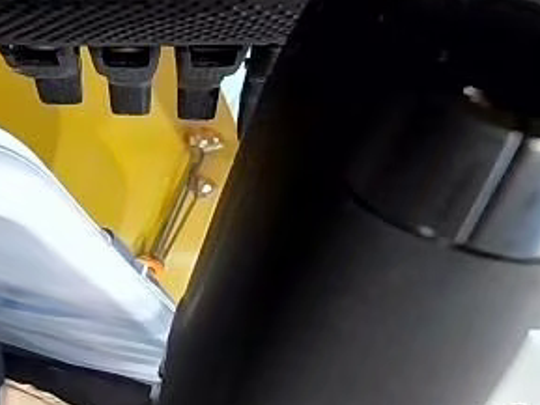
> What's the z-distance of the point at (14, 32) from the camera? (Unit: mm) A rough figure will do. Answer in JSON.
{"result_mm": 87}
> In this picture, how far from the camera is the point at (66, 32)? (Unit: mm) A rough figure will do. Answer in JSON.
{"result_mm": 88}
> Determine whether the point at (305, 355) is positioned at a distance of less than 100 millimeters from the camera. Answer in JSON.
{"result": true}
> From the camera, how far is the point at (262, 230)? (Unit: mm) A rough figure will do. Answer in JSON.
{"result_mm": 68}
> What is the true 3D distance from the point at (210, 376) to the point at (66, 32)? (Unit: mm) A rough figure will do. Answer in JSON.
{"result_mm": 58}
> what is distance of the point at (210, 376) to the camera
(Unit: mm) A rough figure will do. Answer in JSON.
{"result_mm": 80}
> Tell me the distance from the viewpoint to the point at (301, 284). (Unit: mm) A rough figure will do. Answer in JSON.
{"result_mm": 66}
